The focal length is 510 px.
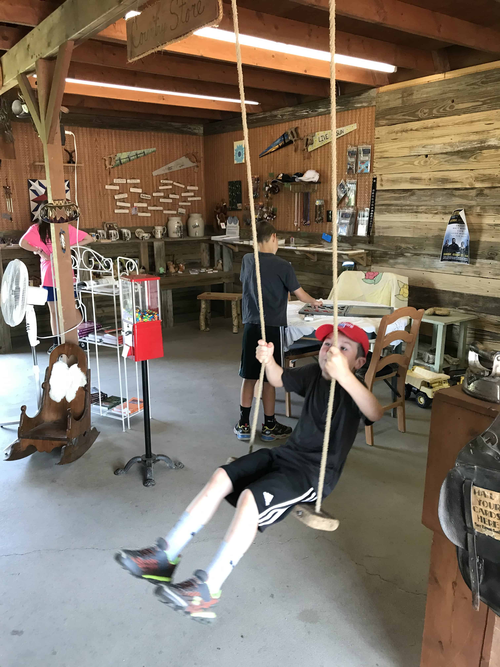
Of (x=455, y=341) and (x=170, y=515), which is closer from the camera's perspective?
(x=170, y=515)

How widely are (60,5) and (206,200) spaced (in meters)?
4.99

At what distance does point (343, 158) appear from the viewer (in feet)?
18.8

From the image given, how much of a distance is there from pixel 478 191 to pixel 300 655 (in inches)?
159

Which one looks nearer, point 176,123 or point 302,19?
point 302,19

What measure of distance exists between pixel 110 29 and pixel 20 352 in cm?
378

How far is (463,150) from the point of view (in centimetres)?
458

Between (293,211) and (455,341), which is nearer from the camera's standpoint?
(455,341)

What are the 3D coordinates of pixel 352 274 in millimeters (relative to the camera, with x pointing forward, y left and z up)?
(5281, -1059, 609)

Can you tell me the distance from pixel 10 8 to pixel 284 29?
1957mm

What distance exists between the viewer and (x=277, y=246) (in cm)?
348

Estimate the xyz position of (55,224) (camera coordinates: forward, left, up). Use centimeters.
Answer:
(357, 136, 76)

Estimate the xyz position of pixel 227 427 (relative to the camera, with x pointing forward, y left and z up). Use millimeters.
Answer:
(3895, 173, -717)

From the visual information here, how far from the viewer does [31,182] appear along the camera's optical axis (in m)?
6.57

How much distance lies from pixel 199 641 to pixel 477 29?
4.52 metres

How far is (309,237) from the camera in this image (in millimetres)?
6340

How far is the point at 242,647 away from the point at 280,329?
2.06 m

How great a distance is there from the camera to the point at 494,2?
144 inches

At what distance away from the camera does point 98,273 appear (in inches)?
262

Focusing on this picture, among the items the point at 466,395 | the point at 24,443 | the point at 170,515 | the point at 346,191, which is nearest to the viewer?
the point at 466,395

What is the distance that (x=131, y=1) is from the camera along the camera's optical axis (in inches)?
99.3

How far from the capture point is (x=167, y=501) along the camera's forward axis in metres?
2.88

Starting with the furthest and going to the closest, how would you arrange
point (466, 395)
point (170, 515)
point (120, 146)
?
point (120, 146), point (170, 515), point (466, 395)
